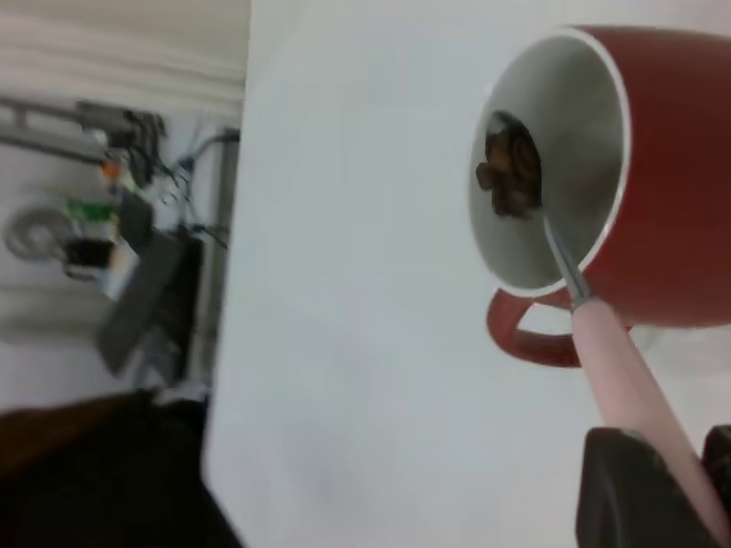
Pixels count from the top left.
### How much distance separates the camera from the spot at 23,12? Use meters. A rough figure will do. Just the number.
0.7

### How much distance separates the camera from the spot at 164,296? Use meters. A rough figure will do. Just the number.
1.3

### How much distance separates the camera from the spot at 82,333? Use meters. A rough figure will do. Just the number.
2.6

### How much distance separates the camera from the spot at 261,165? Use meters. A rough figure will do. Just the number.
0.8

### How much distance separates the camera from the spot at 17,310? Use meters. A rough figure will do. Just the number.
2.5

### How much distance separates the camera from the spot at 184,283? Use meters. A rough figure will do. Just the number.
1.3

